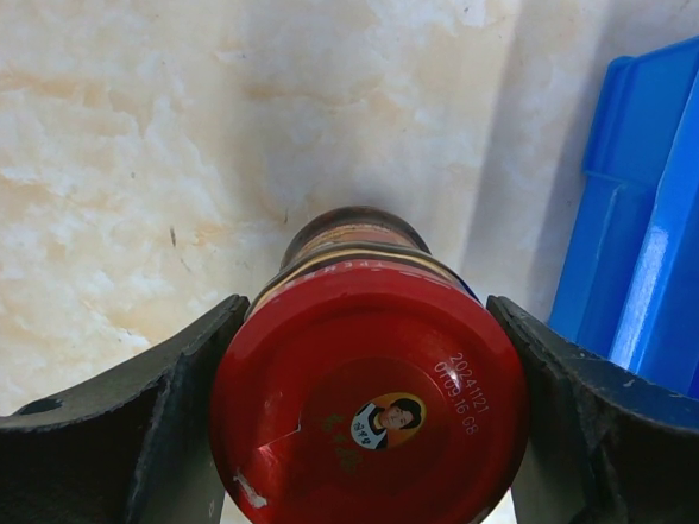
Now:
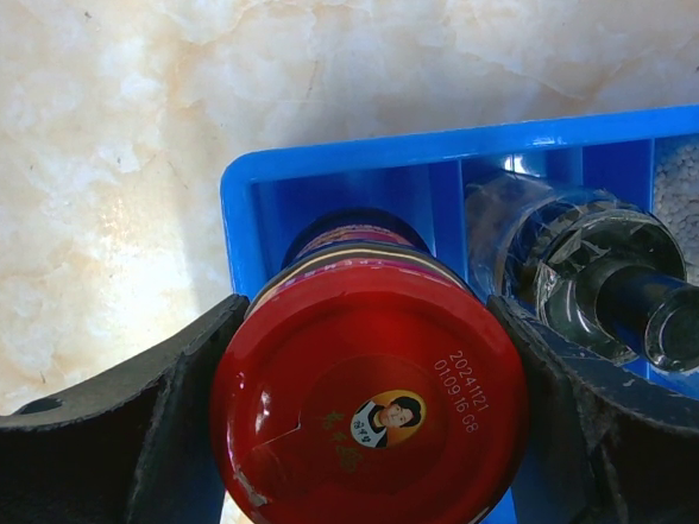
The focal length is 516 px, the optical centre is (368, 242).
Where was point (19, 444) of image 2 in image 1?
on the gripper
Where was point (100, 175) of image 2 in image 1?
[441, 18]
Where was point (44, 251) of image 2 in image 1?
[349, 80]
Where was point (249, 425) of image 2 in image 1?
moved
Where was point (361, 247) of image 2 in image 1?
moved
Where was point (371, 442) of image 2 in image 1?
moved
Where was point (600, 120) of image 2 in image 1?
out of view
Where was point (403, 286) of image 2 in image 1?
moved
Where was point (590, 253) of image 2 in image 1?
out of view
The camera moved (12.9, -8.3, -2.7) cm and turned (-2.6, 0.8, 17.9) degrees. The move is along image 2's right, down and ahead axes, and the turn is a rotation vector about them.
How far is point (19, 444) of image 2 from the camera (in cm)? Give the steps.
Match in image 1: it moves with the camera, so can't triangulate
Depth ≈ 4.8 cm
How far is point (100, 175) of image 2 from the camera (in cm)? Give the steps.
Match in image 1: (441, 18)
Lens distortion: small
Corrected for the turn = (441, 18) rotated by (2.6, -0.8, -17.9) degrees = (358, -21)
Disparity in x = 358 - 100 = 258 px
Pixels from centre = 358 - 368 = -10 px
Depth = (focal length * move right - pixels from centre * move ahead) / disparity = (516 * 12.9 - (-10) * (-2.7)) / 258 = (6656.4 - 27) / 258 = 6629.4 / 258 = 25.7 cm
